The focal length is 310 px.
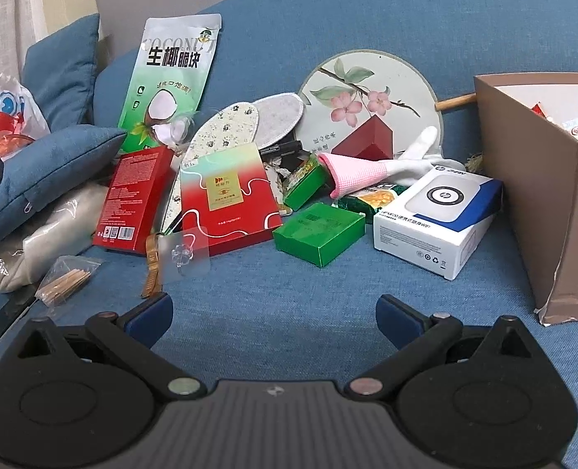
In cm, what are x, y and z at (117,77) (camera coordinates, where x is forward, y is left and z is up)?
(51.3, 35.5, 32.9)

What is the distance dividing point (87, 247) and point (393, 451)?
46.2 cm

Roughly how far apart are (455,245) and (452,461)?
175mm

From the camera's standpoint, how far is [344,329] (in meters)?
0.186

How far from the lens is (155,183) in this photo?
0.340m

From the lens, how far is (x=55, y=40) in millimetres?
470

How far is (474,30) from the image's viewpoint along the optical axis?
0.893ft

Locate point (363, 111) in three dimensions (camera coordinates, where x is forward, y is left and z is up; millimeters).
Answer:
(370, -97, 158)

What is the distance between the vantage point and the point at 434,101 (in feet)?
1.042

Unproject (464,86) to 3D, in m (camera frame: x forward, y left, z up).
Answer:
(0.303, -0.216, 0.179)

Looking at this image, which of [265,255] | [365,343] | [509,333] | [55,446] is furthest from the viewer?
[265,255]

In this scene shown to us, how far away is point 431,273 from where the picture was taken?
0.209m

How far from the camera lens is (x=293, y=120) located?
0.393 m

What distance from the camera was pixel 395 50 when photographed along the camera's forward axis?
1.058 ft

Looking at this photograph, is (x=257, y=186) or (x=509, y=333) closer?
(x=509, y=333)

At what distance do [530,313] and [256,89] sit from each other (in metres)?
0.427

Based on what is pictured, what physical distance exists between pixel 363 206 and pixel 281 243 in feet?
0.267

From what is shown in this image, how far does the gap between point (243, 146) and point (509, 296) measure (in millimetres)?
320

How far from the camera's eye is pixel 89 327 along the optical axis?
74mm

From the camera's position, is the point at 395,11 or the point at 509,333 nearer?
the point at 509,333

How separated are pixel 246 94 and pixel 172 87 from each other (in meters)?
0.142

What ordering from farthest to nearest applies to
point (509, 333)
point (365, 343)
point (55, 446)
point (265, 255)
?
1. point (265, 255)
2. point (365, 343)
3. point (509, 333)
4. point (55, 446)

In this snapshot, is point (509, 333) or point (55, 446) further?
point (509, 333)
